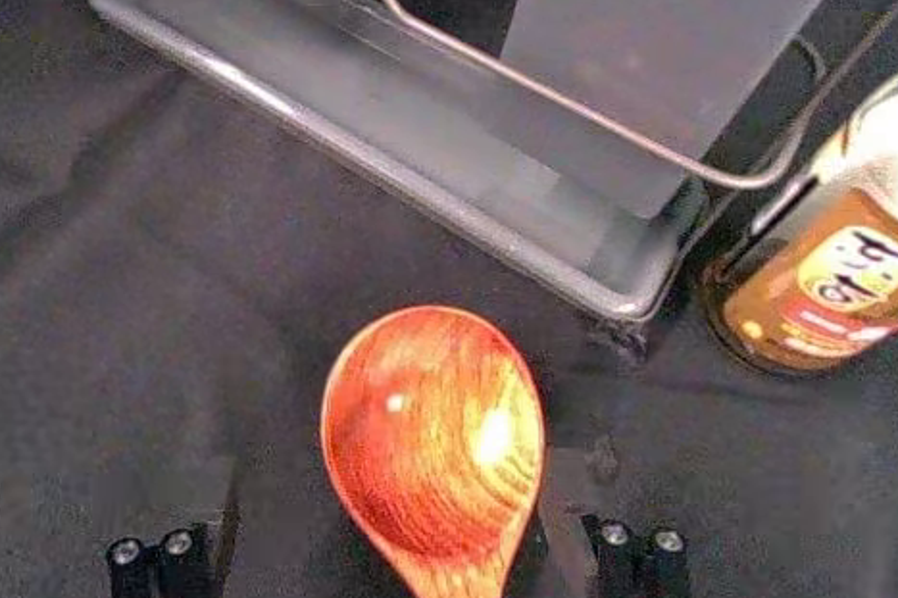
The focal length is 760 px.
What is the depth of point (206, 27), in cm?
29.4
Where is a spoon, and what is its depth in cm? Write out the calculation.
Position in the image: (429, 408)
Edges: (408, 585), (454, 310)
Size in pixels = √((454 - 408)² + (585 - 310)²) = 279 px
Physical size ≈ 7.4 cm
Depth = focal length · physical size / size in pixels = 760 · 7.4 / 279 = 20.2 cm
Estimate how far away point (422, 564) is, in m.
0.198
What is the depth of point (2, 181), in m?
0.265
